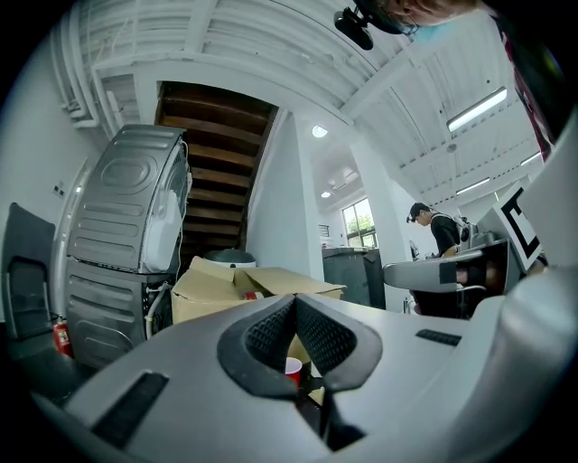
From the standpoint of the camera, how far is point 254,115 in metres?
1.148

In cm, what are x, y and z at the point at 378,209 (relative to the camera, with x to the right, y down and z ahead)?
(86.2, -19.1, 119.4)

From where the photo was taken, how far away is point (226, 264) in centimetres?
108.2

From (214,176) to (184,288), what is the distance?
1.514 metres

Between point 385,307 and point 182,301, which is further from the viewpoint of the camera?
point 385,307

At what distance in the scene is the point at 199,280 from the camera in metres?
0.503

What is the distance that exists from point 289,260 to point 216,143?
1.466 metres

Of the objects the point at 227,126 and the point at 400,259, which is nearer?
the point at 400,259

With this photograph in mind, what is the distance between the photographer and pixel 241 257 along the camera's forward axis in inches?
47.25

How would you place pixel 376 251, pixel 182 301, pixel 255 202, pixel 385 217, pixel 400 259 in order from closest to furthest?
pixel 182 301
pixel 400 259
pixel 385 217
pixel 376 251
pixel 255 202

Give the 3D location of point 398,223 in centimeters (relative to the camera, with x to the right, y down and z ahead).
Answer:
(94.4, -4.4, 101.1)

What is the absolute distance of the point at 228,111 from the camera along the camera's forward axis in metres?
1.045

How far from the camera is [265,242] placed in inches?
54.20

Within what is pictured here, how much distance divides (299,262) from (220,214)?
1.493 meters

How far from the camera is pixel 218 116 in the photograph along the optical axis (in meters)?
1.069

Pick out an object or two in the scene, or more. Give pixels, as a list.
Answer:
- red cup (293, 367)
- person (442, 236)

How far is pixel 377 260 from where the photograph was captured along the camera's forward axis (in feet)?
4.092

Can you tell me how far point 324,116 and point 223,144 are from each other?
1134mm
